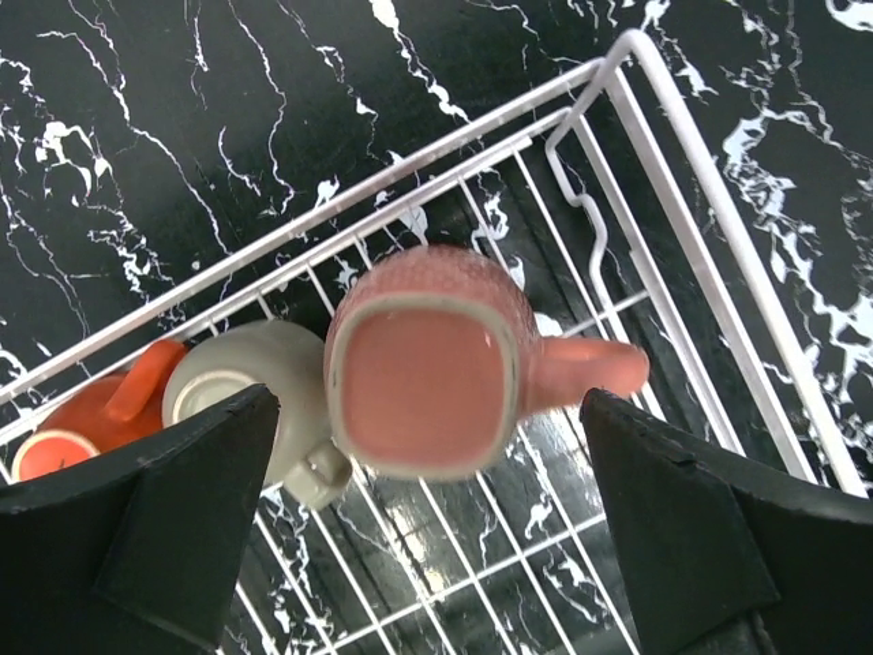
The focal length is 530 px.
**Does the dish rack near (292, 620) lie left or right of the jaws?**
left

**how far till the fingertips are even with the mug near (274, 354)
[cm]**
4.3

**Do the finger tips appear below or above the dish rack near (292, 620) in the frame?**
above

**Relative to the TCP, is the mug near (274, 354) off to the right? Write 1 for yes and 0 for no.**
0

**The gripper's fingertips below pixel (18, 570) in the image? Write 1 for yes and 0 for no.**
0

